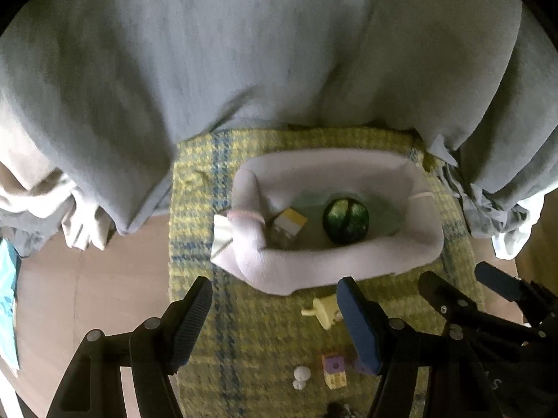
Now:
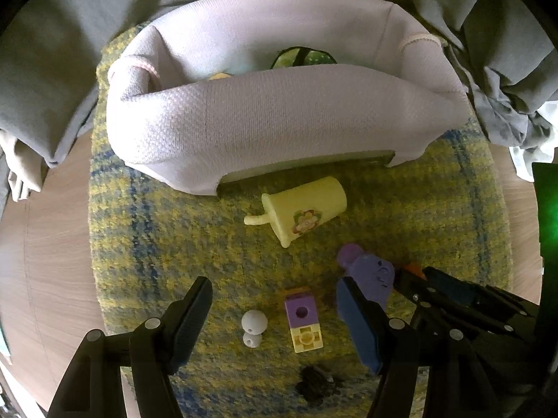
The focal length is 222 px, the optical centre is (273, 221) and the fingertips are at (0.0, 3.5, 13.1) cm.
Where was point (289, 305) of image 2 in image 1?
[327, 361]
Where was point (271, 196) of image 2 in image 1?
[321, 300]
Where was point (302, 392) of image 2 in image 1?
out of view
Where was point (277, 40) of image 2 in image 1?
[330, 186]
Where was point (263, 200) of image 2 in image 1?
[315, 302]
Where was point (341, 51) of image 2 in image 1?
[369, 193]
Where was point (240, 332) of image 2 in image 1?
[291, 380]
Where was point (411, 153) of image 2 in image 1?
[404, 270]
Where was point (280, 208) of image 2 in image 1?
[327, 308]
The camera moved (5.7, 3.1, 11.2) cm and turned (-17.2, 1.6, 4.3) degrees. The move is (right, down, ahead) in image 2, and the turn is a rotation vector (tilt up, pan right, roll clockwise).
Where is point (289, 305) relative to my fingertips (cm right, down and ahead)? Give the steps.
Match in image 1: (327, 361)
Lens distortion: too large to triangulate
Estimated depth ~ 13.8 cm
Right of the camera ~ 1.1 cm
Down from the camera ~ 5.5 cm
Offset = (right, down, depth) - fingertips = (1.1, 5.5, 13.8) - (0.0, 3.5, 13.1) = (1.1, 2.0, 0.7) cm
Would the fingertips close on that exact spot? no
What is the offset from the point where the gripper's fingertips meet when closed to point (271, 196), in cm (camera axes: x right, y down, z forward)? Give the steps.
Match in image 1: (321, 300)
Lens distortion: too large to triangulate
Estimated depth ~ 14.7 cm
Right of the camera = (x - centre x) * depth / focal length = (271 - 273) * 14.7 / 222 = -0.1 cm
Down from the camera = (y - centre y) * depth / focal length = (196 - 221) * 14.7 / 222 = -1.7 cm
Offset = (right, down, depth) - fingertips = (-0.1, -1.7, 14.7) - (0.0, 3.5, 13.1) = (-0.1, -5.2, 1.6) cm
Would the fingertips close on that exact spot? no
